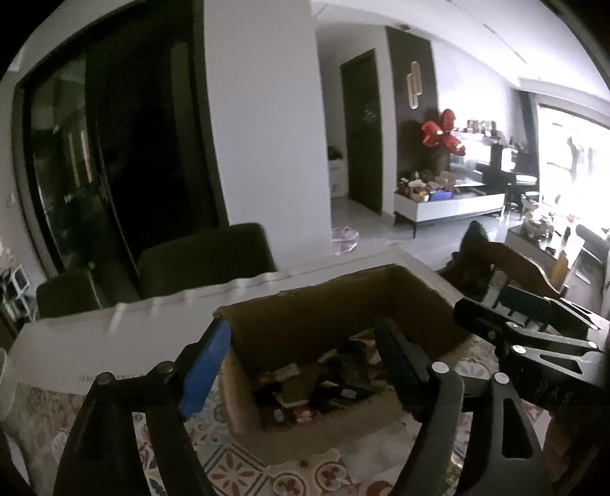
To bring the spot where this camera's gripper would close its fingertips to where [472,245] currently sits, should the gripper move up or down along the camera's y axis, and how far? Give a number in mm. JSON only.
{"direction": "up", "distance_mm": 73}

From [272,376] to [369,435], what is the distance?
0.16 m

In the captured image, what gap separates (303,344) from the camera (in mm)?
300

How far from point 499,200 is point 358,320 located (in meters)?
3.57

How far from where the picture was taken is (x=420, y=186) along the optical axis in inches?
78.92

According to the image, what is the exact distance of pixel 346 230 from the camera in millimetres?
1870

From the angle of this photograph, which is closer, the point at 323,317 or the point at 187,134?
the point at 323,317

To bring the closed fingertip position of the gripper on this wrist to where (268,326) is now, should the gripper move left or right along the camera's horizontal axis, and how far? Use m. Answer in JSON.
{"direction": "left", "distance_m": 0.039}

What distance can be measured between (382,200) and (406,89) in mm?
1367

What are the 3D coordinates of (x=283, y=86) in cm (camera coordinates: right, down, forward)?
(-9.8, -89.5, 96.7)

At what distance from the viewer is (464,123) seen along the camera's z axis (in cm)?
205.9

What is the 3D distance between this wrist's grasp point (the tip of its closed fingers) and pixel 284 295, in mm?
125

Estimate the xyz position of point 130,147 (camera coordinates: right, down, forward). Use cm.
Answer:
(-100.1, -65.2, 97.6)

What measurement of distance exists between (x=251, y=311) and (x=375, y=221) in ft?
8.66

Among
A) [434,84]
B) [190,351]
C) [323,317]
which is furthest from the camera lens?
[434,84]

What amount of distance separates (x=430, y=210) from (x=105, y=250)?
9.110ft

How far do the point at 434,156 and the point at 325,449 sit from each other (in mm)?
2773

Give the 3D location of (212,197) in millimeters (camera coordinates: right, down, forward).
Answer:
(-502, -345, 1218)

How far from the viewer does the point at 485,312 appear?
10.3 centimetres

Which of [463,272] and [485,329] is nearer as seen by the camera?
[485,329]

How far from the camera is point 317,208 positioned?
1372 mm

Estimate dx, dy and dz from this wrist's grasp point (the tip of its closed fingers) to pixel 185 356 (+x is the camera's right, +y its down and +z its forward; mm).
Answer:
(-48, 5, -49)

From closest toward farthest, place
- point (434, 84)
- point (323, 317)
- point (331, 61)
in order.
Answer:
1. point (323, 317)
2. point (434, 84)
3. point (331, 61)

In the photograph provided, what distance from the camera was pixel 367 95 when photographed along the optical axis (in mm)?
2255

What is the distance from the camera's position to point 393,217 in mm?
2506

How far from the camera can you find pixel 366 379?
0.28 meters

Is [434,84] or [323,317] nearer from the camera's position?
[323,317]
